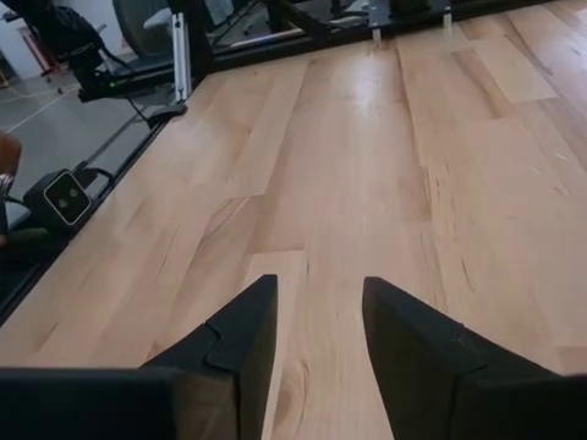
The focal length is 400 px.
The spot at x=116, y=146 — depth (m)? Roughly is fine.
0.57 meters or so.
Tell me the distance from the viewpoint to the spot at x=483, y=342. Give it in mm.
Its depth is about 69 millimeters.
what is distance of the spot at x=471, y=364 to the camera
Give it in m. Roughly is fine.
Somewhere near 0.06 meters.
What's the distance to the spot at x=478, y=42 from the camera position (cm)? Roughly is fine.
54 centimeters or so.
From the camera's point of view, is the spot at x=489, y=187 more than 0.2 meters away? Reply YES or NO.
YES
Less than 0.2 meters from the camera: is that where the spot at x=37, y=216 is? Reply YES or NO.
NO
